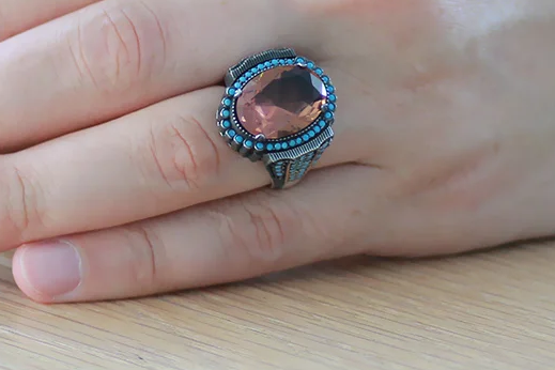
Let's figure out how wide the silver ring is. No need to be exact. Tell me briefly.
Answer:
My estimate is 2 cm.
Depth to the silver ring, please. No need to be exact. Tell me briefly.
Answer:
It's about 39 cm away.
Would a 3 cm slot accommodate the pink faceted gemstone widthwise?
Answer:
Yes
